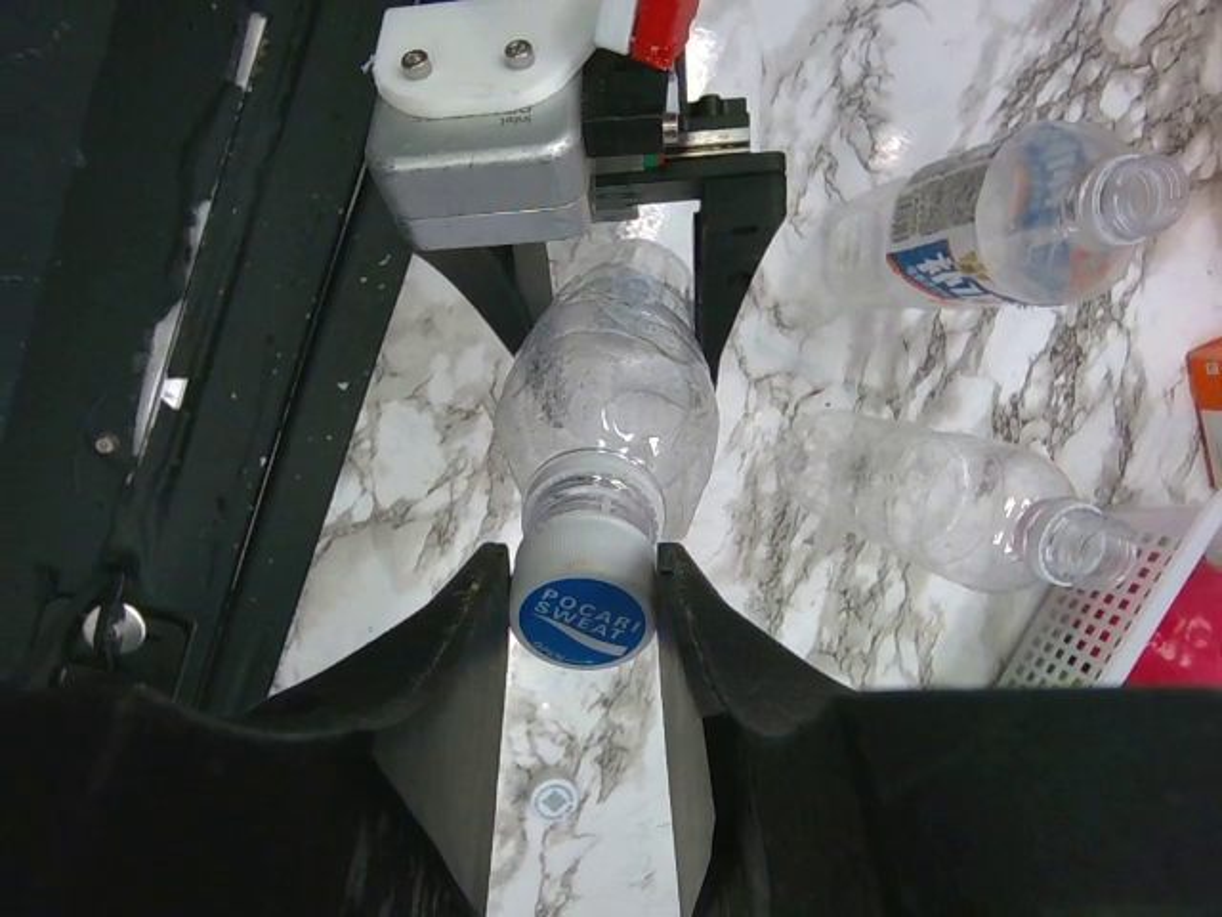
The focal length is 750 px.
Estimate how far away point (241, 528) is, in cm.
40.5
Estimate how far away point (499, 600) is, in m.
0.132
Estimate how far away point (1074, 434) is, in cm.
48.6
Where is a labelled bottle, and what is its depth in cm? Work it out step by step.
Pixel: (608, 402)
Opposite edges: (511, 462), (715, 445)
Span in the image = √((715 − 511)² + (462 − 445)²) = 205 px
Physical span ≈ 5.5 cm
Distance from the camera = focal length × physical span / span in the image = 750 × 5.5 / 205 = 20.1 cm
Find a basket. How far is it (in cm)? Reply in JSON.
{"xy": [1083, 640], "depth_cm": 43.6}
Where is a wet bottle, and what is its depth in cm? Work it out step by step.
Pixel: (1037, 218)
Opposite edges: (1000, 141), (1004, 302)
Span in the image = √((1004 − 1000)² + (302 − 141)²) = 161 px
Physical span ≈ 6.3 cm
Distance from the camera = focal length × physical span / span in the image = 750 × 6.3 / 161 = 29.3 cm
